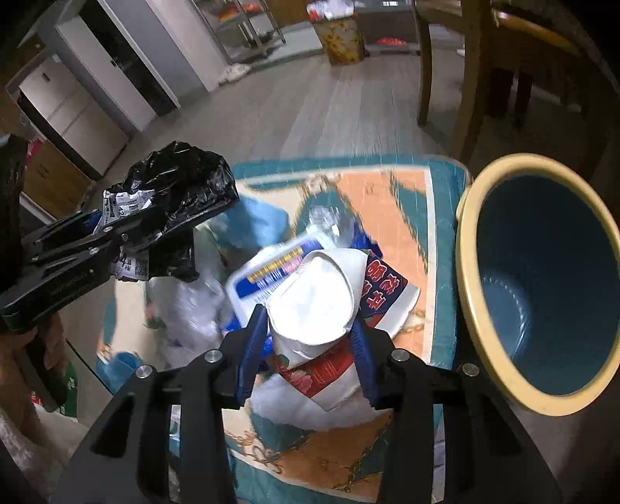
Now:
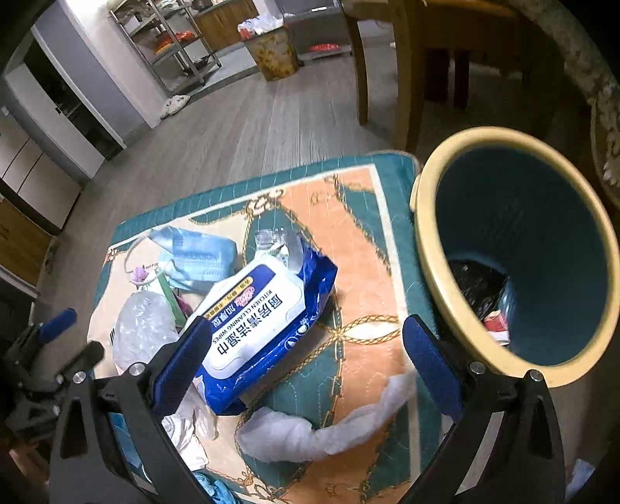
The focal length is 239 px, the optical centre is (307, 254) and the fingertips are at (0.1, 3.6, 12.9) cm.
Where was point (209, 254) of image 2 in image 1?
[262, 220]
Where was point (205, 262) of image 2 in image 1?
[256, 227]
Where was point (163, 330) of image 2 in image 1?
[206, 284]
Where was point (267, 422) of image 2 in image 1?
[283, 388]
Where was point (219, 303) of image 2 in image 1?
[265, 266]
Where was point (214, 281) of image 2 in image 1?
[262, 245]
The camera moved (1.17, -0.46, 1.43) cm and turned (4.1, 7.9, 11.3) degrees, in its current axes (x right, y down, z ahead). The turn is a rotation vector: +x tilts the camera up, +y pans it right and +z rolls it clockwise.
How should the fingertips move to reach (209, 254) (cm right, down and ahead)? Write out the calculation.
Match in image 1: (262, 220)
Lens distortion: too large to triangulate
Estimated depth ≈ 20.0 cm
Right of the camera ≈ -8.7 cm
Down from the camera ≈ 0.0 cm
Offset = (right, down, depth) - fingertips = (-8.7, 0.0, 20.0) - (0.1, 3.6, 12.9) = (-8.8, -3.6, 7.1) cm
Is that point where the fingertips would close? no
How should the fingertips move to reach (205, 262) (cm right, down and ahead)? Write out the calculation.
Match in image 1: (256, 227)
Lens distortion: too large to triangulate
Estimated depth ≈ 19.8 cm
Right of the camera ≈ -9.0 cm
Down from the camera ≈ 0.7 cm
Offset = (right, down, depth) - fingertips = (-9.0, 0.7, 19.8) - (0.1, 3.6, 12.9) = (-9.1, -2.9, 6.9) cm
Is that point where the fingertips would close? no
